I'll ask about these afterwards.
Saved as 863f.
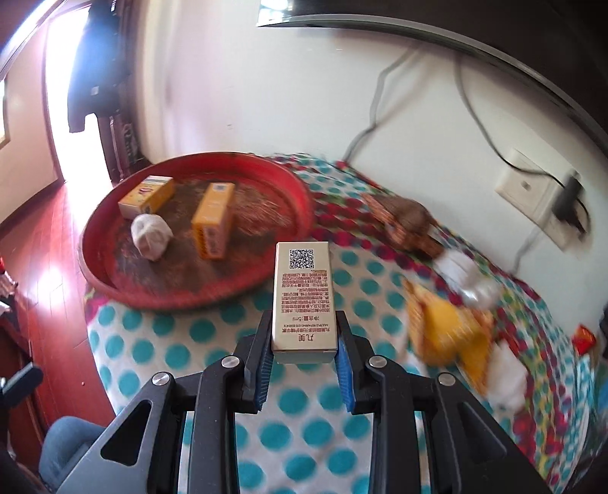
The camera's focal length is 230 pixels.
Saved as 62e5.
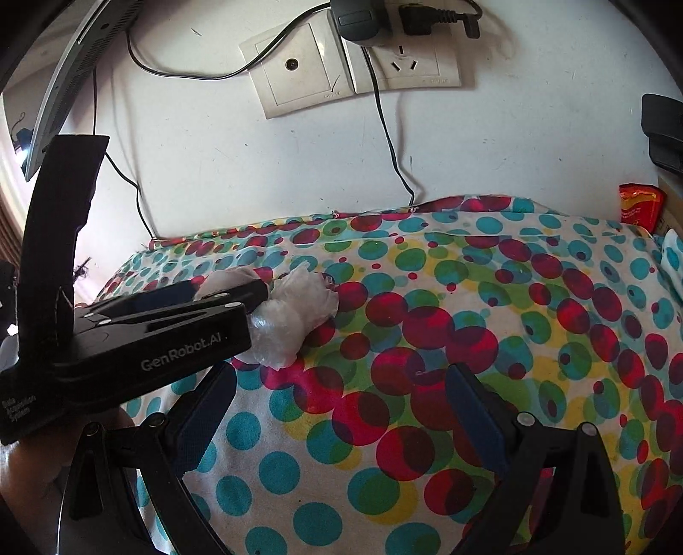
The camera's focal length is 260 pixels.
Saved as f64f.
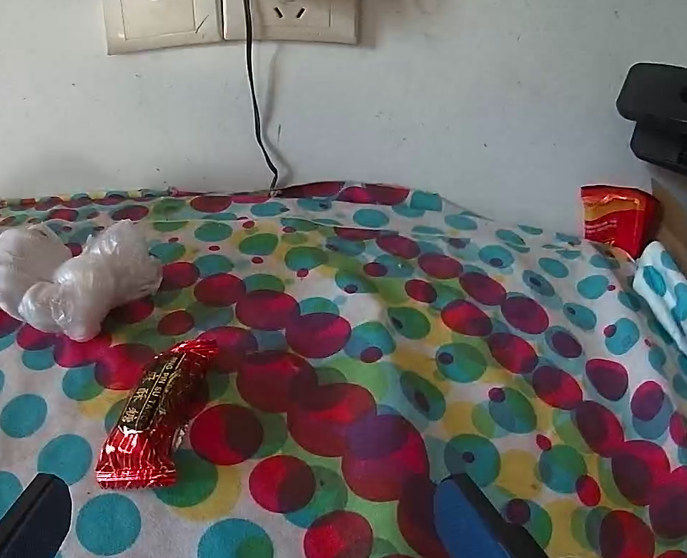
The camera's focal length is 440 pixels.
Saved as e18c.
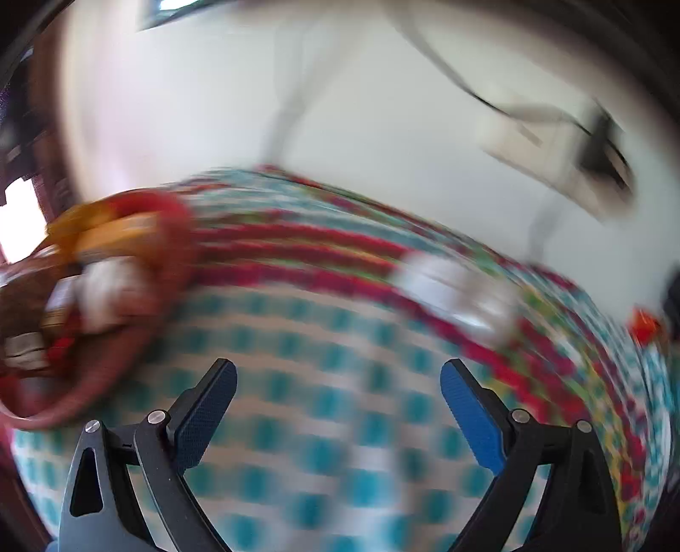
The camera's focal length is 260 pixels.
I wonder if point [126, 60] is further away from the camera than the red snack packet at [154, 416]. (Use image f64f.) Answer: Yes.
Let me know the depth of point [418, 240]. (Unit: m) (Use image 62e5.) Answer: About 0.200 m from the camera.
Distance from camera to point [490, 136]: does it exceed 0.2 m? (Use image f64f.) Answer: Yes.
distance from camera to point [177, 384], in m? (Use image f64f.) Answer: About 0.152 m from the camera.
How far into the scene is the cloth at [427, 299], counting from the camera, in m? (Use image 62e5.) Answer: That's 0.163 m.
